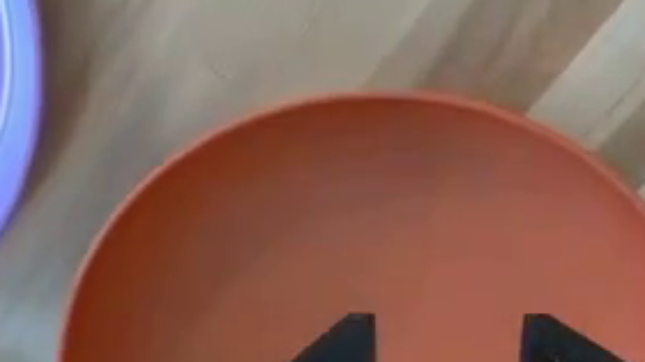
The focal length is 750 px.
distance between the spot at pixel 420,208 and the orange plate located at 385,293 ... 32 mm
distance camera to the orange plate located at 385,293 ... 243 mm
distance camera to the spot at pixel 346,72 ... 228 mm
